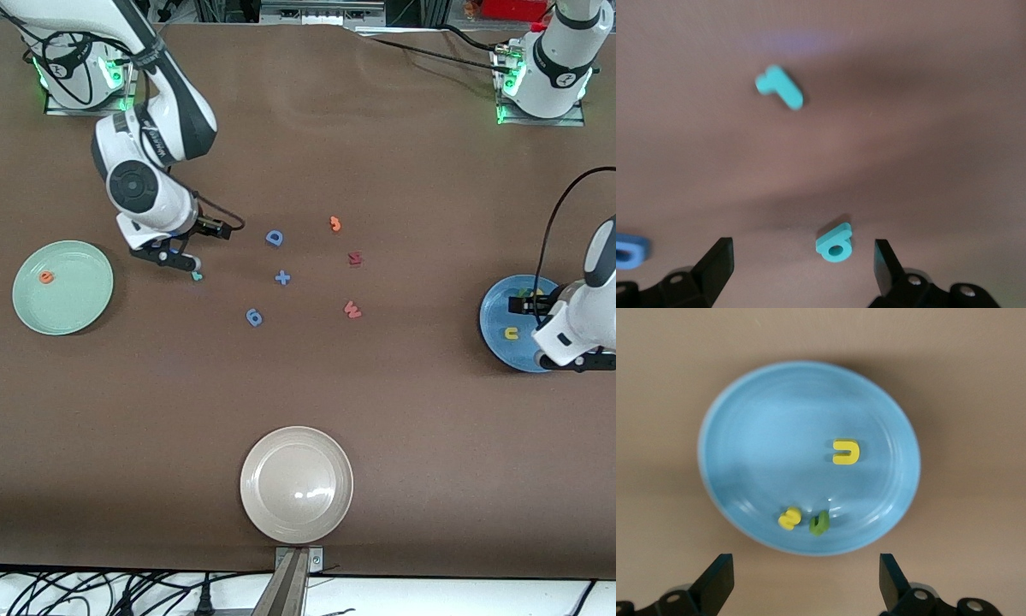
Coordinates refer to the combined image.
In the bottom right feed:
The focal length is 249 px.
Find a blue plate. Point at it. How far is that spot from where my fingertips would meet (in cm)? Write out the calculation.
Where the fingertips would meet: pixel (807, 558), depth: about 16.4 cm
Blue plate: pixel (719, 423), depth: about 21.3 cm
Ahead = object depth - fingertip depth = 21.3 - 16.4 = 4.9 cm
Right of the fingertips: about -7.9 cm
Down from the fingertips: about -9.8 cm
Straight-line distance = sqrt(ahead^2 + right^2 + down^2) = sqrt(4.9^2 + (-7.9)^2 + (-9.8)^2) = 13.5 cm
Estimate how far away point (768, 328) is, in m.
0.196
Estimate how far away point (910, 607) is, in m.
0.096
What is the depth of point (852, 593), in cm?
34.1
